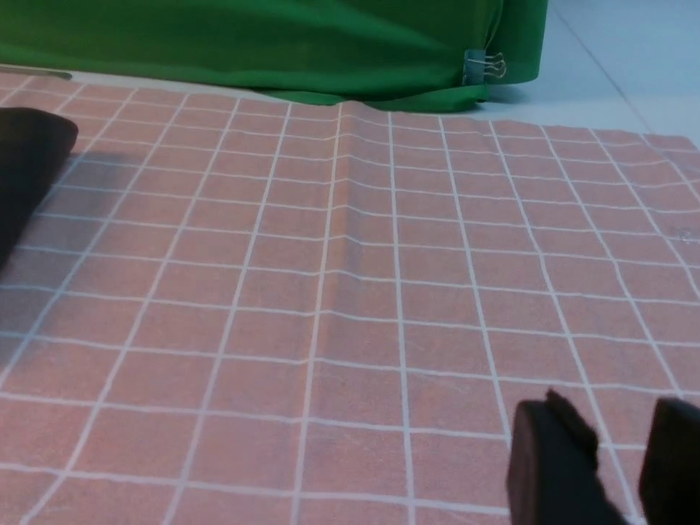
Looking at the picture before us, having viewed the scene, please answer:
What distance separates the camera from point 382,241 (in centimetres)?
43.9

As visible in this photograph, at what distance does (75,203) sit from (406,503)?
0.310 meters

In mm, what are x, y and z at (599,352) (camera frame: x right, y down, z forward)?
(137, 49, 360)

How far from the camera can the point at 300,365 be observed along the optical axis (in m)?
0.338

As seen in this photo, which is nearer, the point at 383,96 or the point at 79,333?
the point at 79,333

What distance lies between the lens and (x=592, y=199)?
508 mm

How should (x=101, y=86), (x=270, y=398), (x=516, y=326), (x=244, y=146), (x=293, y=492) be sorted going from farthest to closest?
1. (x=101, y=86)
2. (x=244, y=146)
3. (x=516, y=326)
4. (x=270, y=398)
5. (x=293, y=492)

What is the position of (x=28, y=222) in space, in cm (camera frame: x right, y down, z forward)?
(-20.2, -2.5, 42.1)

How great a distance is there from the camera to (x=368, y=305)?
0.382 m

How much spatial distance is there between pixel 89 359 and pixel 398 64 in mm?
444

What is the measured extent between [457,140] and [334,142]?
0.364 ft

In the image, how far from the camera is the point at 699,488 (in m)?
0.088

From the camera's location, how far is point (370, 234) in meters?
0.446

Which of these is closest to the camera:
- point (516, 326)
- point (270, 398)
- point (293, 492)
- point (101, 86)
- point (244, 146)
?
point (293, 492)

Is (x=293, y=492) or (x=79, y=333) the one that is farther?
(x=79, y=333)

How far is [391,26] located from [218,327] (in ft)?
1.302

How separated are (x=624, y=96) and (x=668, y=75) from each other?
115 millimetres

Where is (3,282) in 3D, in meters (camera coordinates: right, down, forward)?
(-0.195, 0.011, 0.378)

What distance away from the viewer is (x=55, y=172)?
465 millimetres

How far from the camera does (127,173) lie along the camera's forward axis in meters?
0.495

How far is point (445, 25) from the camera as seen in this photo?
0.644 meters

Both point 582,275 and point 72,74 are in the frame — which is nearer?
point 582,275

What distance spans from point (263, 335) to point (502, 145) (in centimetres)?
32.5
